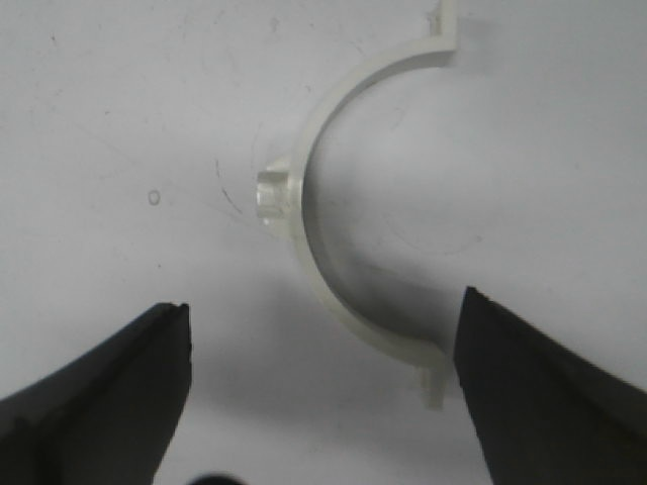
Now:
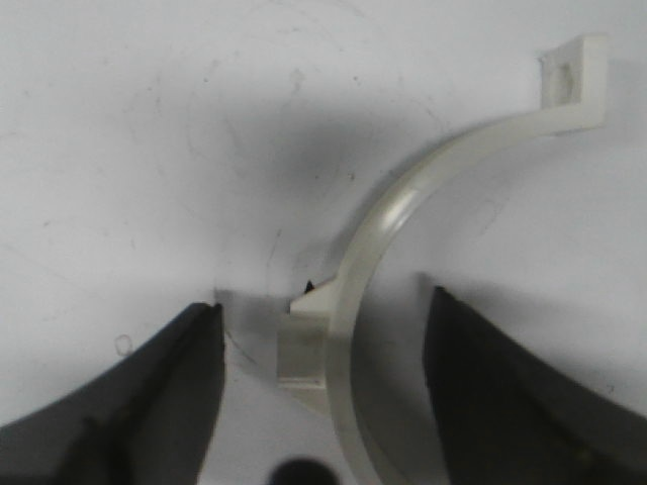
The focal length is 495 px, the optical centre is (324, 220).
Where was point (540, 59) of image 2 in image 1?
[427, 17]
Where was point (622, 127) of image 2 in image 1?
[484, 62]
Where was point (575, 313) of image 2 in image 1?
[454, 184]
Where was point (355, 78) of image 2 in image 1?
[312, 25]
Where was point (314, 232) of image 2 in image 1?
[284, 125]
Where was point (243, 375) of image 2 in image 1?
[233, 223]
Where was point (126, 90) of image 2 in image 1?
[163, 28]
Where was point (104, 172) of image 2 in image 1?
[146, 81]
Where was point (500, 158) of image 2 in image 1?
[406, 80]
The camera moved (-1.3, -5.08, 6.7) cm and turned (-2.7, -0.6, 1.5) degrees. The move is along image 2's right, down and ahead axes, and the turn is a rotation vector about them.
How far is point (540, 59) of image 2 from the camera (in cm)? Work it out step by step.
Same point in image 1: (427, 17)
Lens distortion: small
Corrected for the turn = (427, 17) rotated by (2.7, 0.6, -1.5) degrees = (429, -14)
Shift in x = 429 - 540 = -111 px
Pixels from centre = 429 - 324 = 105 px
Depth = (focal length · move right - pixels from centre · move ahead) / shift = (495 · (-1.3) - 105 · 6.7) / (-111) = (-643.5 - 703.5) / (-111) = -1347 / (-111) = 12.1 cm
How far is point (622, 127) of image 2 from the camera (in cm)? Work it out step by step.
Same point in image 1: (484, 62)
Lens distortion: small
Corrected for the turn = (484, 62) rotated by (2.7, 0.6, -1.5) degrees = (488, 31)
Shift in x = 488 - 622 = -134 px
Pixels from centre = 488 - 324 = 164 px
Depth = (focal length · move right - pixels from centre · move ahead) / shift = (495 · (-1.3) - 164 · 6.7) / (-134) = (-643.5 - 1098.8) / (-134) = -1742.3 / (-134) = 13.0 cm
